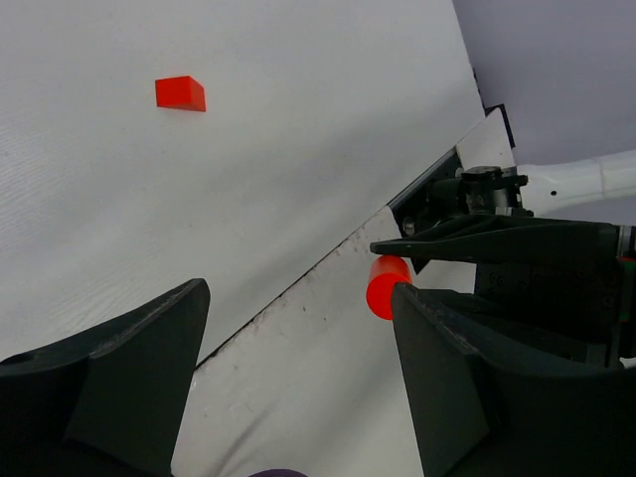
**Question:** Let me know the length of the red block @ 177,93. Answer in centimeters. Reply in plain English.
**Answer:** Around 4.4 cm, longest side.

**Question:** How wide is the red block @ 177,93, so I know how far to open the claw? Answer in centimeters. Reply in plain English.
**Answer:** Just about 2.8 cm.

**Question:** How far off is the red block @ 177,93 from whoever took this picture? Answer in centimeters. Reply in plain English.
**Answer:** It's 35.6 cm away.

